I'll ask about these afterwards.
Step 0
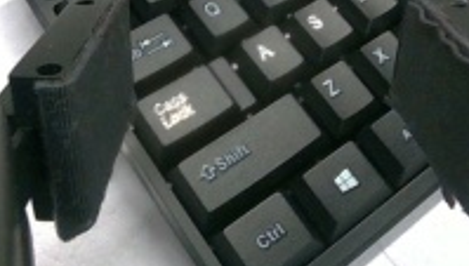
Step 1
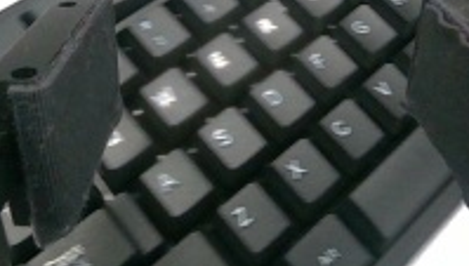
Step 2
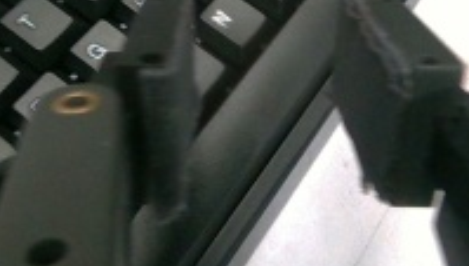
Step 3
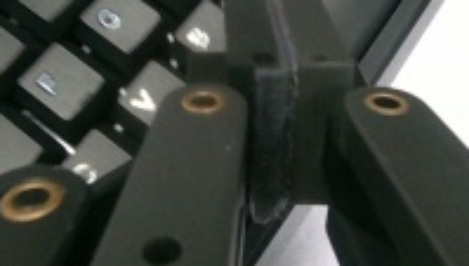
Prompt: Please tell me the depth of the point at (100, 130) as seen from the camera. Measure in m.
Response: Approx. 0.11 m.

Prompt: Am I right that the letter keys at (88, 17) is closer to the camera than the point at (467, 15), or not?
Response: Yep.

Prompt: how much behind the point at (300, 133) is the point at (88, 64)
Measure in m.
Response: Approx. 0.02 m.

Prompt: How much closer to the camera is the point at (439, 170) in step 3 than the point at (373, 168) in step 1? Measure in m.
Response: 0.08 m.

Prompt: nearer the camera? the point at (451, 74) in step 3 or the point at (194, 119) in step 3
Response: The point at (194, 119) in step 3.

